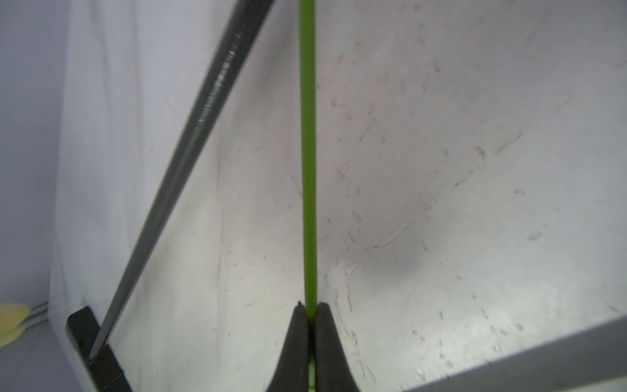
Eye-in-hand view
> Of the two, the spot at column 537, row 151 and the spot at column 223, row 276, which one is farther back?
spot at column 223, row 276
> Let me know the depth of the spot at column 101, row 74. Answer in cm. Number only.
20
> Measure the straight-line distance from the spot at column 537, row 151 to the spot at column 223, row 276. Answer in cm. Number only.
18
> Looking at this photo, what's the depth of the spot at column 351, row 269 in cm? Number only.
11
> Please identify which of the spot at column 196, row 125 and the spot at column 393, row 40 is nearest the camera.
spot at column 393, row 40
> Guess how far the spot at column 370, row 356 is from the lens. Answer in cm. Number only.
11
